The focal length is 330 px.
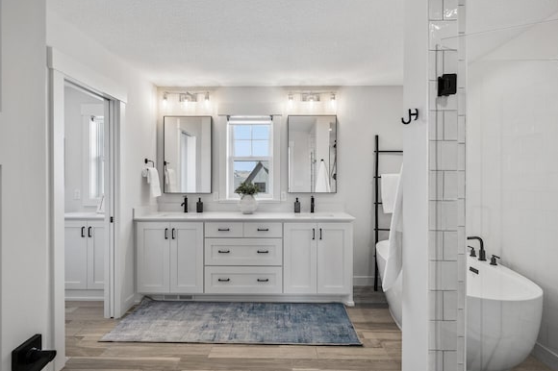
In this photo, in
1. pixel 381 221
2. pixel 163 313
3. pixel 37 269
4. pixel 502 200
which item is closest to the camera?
pixel 37 269

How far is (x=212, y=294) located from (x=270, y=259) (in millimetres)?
742

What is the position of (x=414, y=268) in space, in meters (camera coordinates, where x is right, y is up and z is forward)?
(0.70, -0.43, 1.71)

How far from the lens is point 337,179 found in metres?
4.11

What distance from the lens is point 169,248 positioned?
3553 millimetres

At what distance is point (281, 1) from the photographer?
218 cm

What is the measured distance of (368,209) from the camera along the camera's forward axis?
4.11m

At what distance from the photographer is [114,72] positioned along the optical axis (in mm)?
3122

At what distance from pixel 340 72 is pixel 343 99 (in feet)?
1.86

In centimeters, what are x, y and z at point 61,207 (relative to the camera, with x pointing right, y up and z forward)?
(-156, -15, 237)

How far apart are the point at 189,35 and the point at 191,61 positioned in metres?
0.63

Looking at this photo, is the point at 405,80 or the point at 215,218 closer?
the point at 405,80

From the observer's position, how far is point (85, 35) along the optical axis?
2.68 metres

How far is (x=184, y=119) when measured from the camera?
4.15m

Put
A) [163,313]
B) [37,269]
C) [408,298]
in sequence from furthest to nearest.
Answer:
1. [163,313]
2. [408,298]
3. [37,269]

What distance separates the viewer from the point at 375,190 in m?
4.06

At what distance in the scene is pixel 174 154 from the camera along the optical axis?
13.6 feet

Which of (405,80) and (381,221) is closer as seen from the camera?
(405,80)

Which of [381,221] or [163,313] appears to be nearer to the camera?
[163,313]

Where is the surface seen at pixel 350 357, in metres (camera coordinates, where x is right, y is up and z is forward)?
(0.54, -1.30, 2.51)

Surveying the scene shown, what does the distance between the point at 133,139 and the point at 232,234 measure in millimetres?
1449

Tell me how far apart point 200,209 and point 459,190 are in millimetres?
3101

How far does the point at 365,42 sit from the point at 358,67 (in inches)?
24.2
